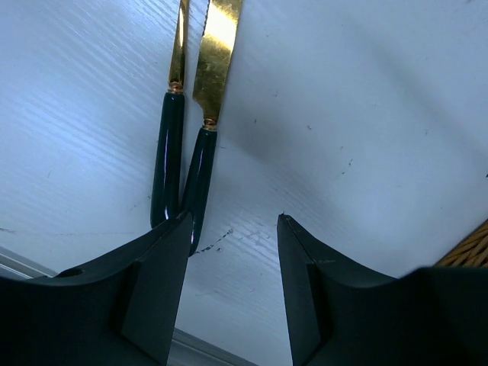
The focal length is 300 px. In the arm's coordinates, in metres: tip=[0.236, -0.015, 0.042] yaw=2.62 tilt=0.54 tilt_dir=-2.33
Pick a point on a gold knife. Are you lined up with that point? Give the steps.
Gold knife: at (223, 13)
Going straight down, the gripper lands at: (226, 194)
Offset right in the image ~ -0.001 m
Offset up in the image ~ 0.095 m
Image right, in the arm's axes = (cos(yaw), sin(yaw)) = (cos(2.62), sin(2.62)) = (-0.867, 0.498)
Image up, in the arm's axes = (-sin(yaw), cos(yaw)) = (-0.498, -0.867)
Move = offset right * image right + offset up * image up = -0.001 * (-0.867, 0.498) + 0.095 * (-0.498, -0.867) = (-0.046, -0.083) m
New position = tip + move = (0.236, -0.015) + (-0.046, -0.083) = (0.190, -0.098) m
Distance to move = sqrt((-0.046)**2 + (-0.083)**2) = 0.095 m
Lined up (within 0.02 m)? 0.095 >= 0.02, so no
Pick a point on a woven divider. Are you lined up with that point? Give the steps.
Woven divider: at (470, 253)
Going straight down, the gripper lands at: (226, 194)
Offset right in the image ~ 0.166 m
Offset up in the image ~ -0.045 m
Image right, in the arm's axes = (cos(yaw), sin(yaw)) = (cos(2.62), sin(2.62)) = (-0.867, 0.498)
Image up, in the arm's axes = (-sin(yaw), cos(yaw)) = (-0.498, -0.867)
Move = offset right * image right + offset up * image up = 0.166 * (-0.867, 0.498) + (-0.045) * (-0.498, -0.867) = (-0.122, 0.122) m
New position = tip + move = (0.236, -0.015) + (-0.122, 0.122) = (0.114, 0.107) m
Distance to move = sqrt((-0.122)**2 + 0.122**2) = 0.173 m
Lined up (within 0.02 m)? 0.173 >= 0.02, so no
